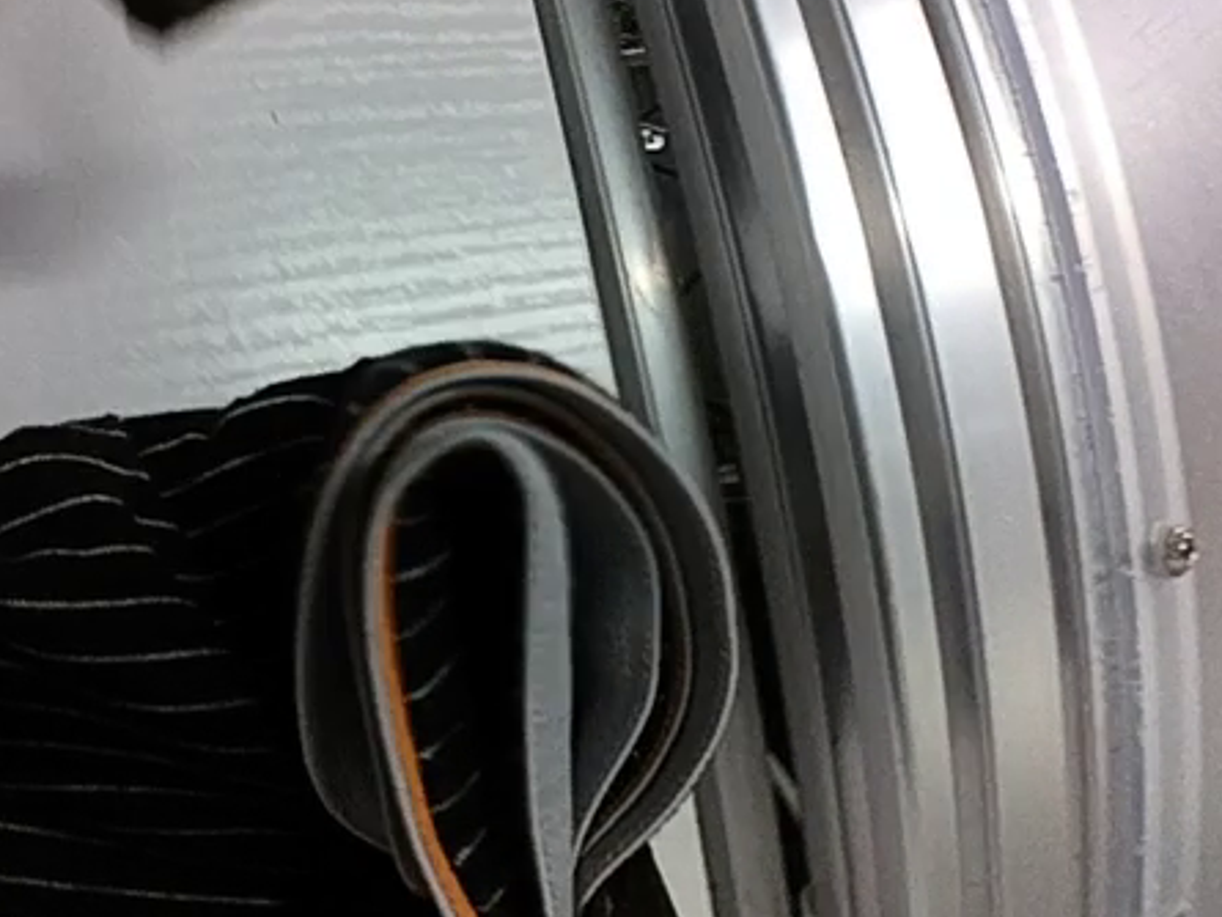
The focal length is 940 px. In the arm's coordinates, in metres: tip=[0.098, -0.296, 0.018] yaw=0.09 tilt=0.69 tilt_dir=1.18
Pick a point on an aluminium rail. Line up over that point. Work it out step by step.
Aluminium rail: pixel (902, 426)
Spot straight below the gripper: (514, 862)
Gap right in the picture ≈ 0.062 m
Gap up in the picture ≈ 0.051 m
Picture right, in the arm's axes = (cos(yaw), sin(yaw)) = (cos(0.09), sin(0.09)) = (0.996, 0.090)
Picture up, in the arm's axes = (-sin(yaw), cos(yaw)) = (-0.090, 0.996)
Move = gap right · picture right + gap up · picture up = 0.062 · (0.996, 0.090) + 0.051 · (-0.090, 0.996) = (0.057, 0.056) m
Target = tip + move = (0.098, -0.296) + (0.057, 0.056) = (0.155, -0.240) m
Length of the move = √(0.057² + 0.056²) = 0.080 m
Lined up already (within 0.02 m)? 0.080 ≥ 0.02, so no
